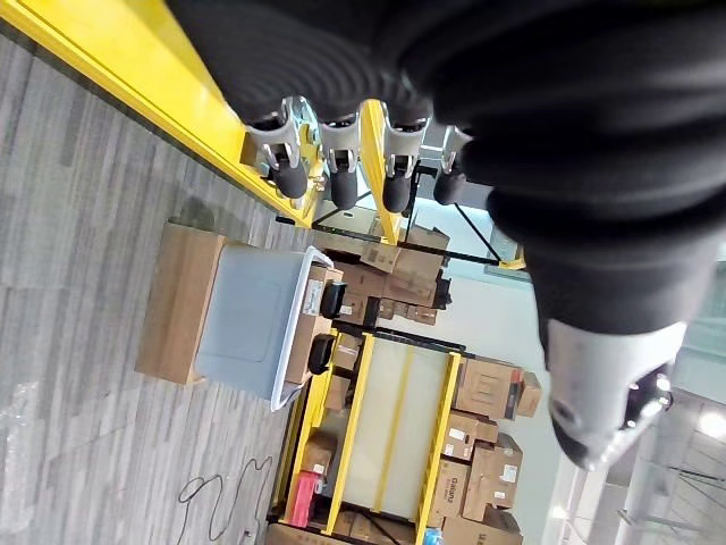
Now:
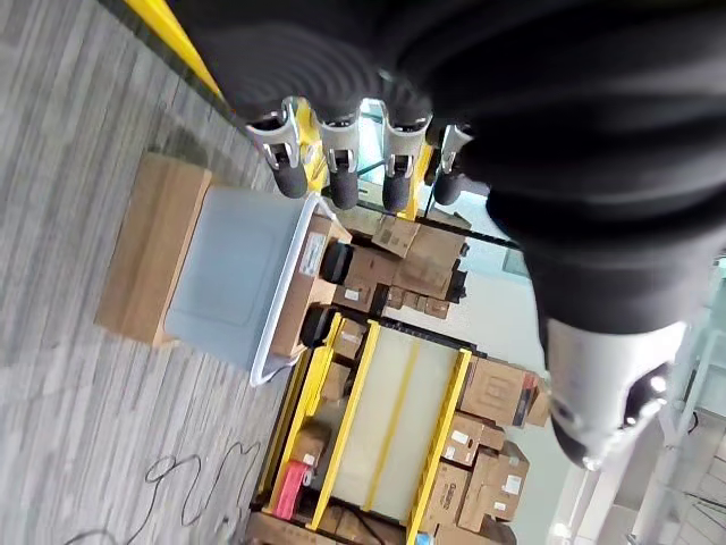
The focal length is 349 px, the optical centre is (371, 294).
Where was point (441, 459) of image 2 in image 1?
[442, 456]
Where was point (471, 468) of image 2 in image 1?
[470, 462]
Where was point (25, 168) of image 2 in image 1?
[82, 259]
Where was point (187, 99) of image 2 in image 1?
[195, 172]
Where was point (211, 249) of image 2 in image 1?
[228, 299]
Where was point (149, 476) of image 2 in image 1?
[181, 497]
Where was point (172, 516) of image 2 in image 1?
[202, 532]
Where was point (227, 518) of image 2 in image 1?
[248, 531]
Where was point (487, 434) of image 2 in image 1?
[481, 428]
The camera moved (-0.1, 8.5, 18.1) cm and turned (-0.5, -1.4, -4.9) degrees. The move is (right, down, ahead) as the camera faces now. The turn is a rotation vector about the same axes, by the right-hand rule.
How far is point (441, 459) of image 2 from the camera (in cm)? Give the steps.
Match in image 1: (442, 456)
Lens distortion: small
Corrected for the turn = (442, 456) rotated by (0.5, 1.4, 4.9) degrees = (437, 459)
Parallax in x = 437 − 441 = -4 px, too small to triangulate
Depth ≈ 251.9 cm
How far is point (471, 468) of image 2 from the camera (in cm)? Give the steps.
Match in image 1: (470, 462)
Lens distortion: small
Corrected for the turn = (470, 462) rotated by (0.5, 1.4, 4.9) degrees = (464, 468)
Parallax in x = 464 − 471 = -7 px, too small to triangulate
Depth ≈ 251.6 cm
